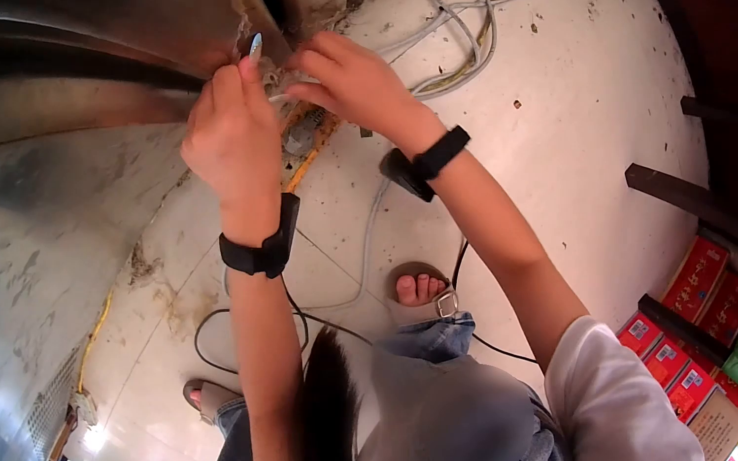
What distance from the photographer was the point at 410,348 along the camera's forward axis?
0.369 meters

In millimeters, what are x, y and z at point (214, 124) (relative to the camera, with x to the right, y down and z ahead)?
(-95, -66, 161)

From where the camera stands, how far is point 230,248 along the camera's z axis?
0.749 ft

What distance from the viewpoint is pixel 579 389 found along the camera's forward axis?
156 mm

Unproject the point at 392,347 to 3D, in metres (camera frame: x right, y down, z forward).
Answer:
(0.029, 0.149, 0.366)

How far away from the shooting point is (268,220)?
228 mm

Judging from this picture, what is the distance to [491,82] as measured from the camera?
0.384 meters

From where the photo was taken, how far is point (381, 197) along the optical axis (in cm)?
41.9

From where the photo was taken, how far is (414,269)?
17.36 inches

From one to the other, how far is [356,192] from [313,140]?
9.8 centimetres

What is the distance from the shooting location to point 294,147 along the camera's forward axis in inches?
12.95

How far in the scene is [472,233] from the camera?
295mm

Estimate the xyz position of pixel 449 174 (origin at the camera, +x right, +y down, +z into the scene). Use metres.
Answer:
(0.075, -0.053, 0.274)
